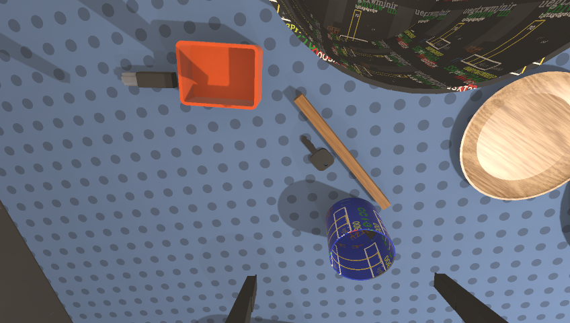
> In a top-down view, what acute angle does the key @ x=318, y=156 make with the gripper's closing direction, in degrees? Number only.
50
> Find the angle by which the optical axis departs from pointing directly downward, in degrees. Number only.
23
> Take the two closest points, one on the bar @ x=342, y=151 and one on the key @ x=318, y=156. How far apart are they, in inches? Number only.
0.3
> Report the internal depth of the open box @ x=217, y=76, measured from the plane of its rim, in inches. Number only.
1.1
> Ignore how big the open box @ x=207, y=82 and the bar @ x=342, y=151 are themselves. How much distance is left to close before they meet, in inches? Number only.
1.3
